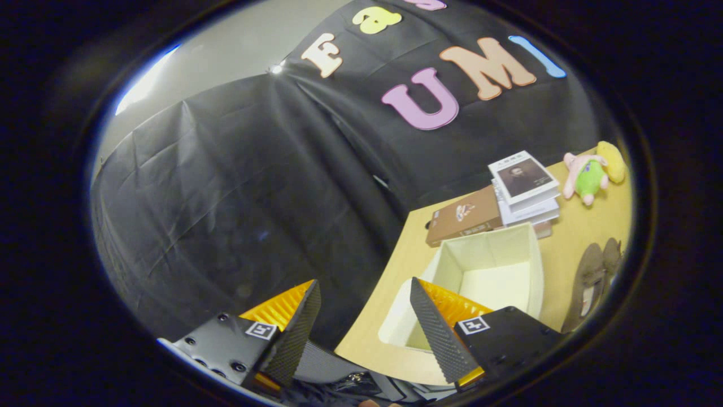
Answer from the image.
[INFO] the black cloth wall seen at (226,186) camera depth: 52.6 centimetres
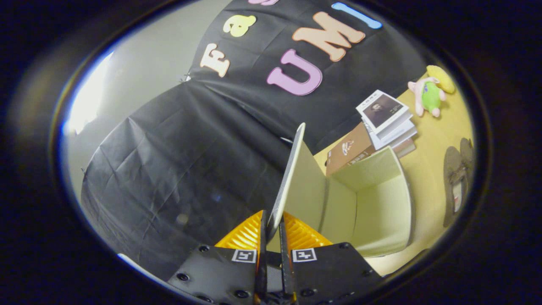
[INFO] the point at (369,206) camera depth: 32.7 centimetres
